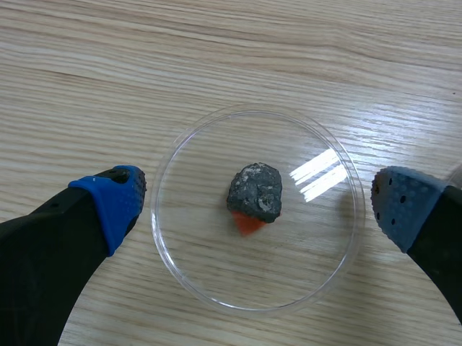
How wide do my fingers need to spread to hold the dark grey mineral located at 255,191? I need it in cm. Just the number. 2.2
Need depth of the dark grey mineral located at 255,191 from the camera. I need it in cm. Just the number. 12.0
